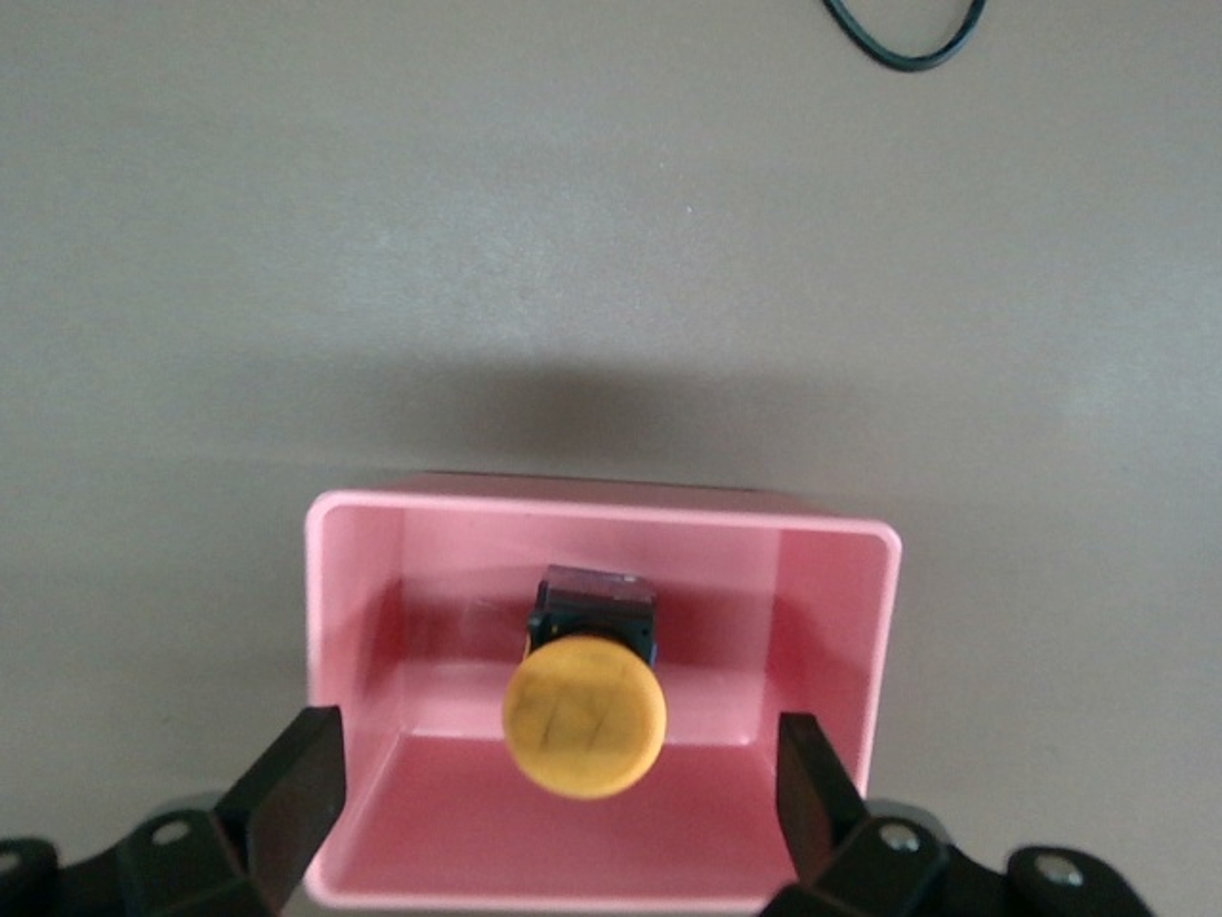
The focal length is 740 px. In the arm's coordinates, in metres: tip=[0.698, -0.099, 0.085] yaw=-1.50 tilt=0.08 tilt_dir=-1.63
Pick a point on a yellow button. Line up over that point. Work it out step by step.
Yellow button: pixel (583, 715)
Where the gripper would land: (566, 720)
Error right in the image ≈ 0.004 m
Error up in the image ≈ 0.001 m
Image right, in the arm's axes = (cos(yaw), sin(yaw)) = (cos(-1.50), sin(-1.50)) = (0.071, -0.997)
Image up, in the arm's axes = (-sin(yaw), cos(yaw)) = (0.997, 0.071)
Move = error right × image right + error up × image up = 0.004 × (0.071, -0.997) + 0.001 × (0.997, 0.071) = (0.001, -0.004) m
New position = tip + move = (0.698, -0.099) + (0.001, -0.004) = (0.699, -0.103) m
Distance to move = √(0.001² + (-0.004)²) = 0.004 m
Lined up before the move (within 0.02 m)? 0.004 < 0.02, so yes
